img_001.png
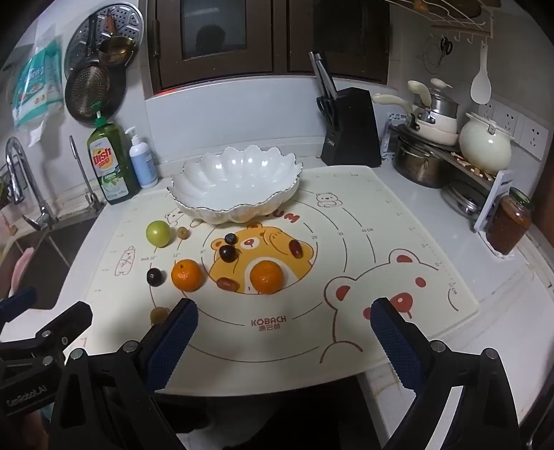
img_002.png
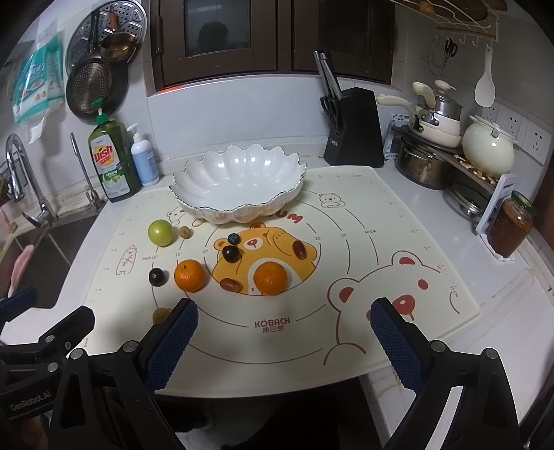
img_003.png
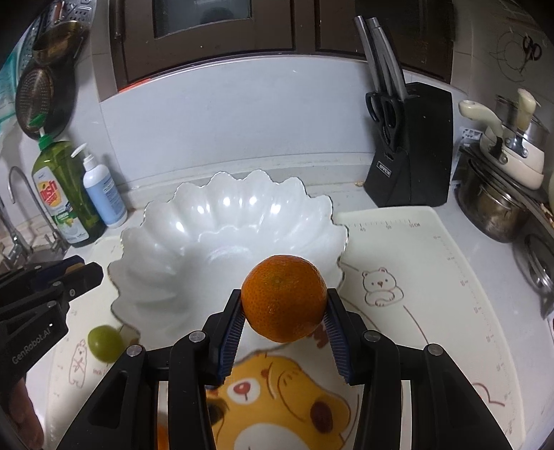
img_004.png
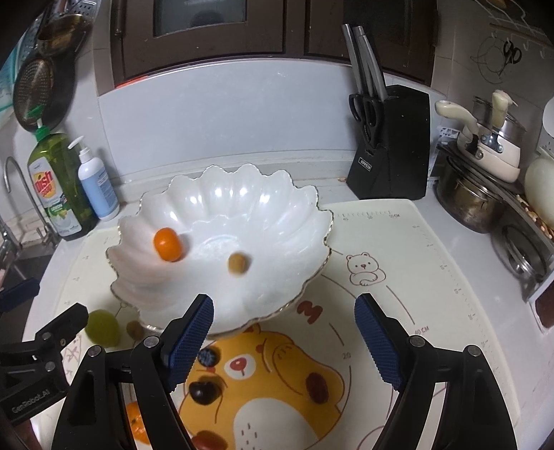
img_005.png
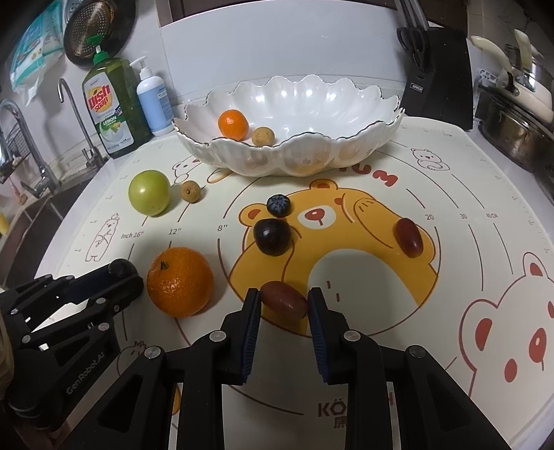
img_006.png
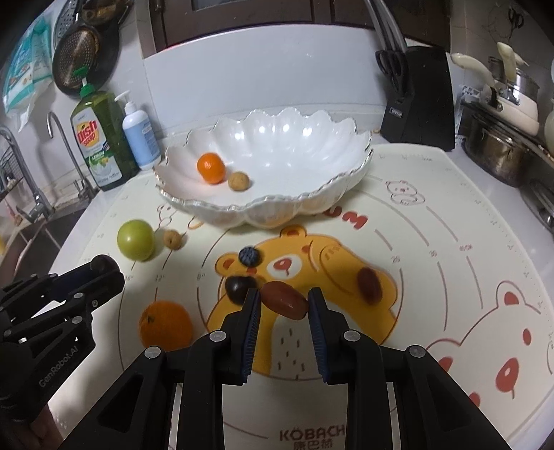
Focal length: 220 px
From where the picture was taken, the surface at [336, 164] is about 12 in away.
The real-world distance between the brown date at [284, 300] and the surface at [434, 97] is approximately 17 in.
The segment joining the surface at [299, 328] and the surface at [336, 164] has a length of 9 in.
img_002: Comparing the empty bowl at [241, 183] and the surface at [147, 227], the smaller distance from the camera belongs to the surface at [147, 227].
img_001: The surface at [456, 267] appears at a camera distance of 12 in.
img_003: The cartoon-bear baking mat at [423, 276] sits 10 in from the camera.
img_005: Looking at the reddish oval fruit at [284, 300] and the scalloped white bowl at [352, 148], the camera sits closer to the reddish oval fruit.
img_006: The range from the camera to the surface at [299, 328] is 6 in.
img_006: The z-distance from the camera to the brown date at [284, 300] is 4 in.
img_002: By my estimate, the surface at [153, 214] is 18 in from the camera.
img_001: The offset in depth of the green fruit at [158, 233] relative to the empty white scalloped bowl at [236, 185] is -7 in.
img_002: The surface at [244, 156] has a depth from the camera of 21 in.
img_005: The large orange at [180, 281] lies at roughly 5 in from the camera.
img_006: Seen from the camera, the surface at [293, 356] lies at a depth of 6 in.
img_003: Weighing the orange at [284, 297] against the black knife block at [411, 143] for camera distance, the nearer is the orange.
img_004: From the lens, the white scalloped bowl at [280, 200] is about 13 in away.
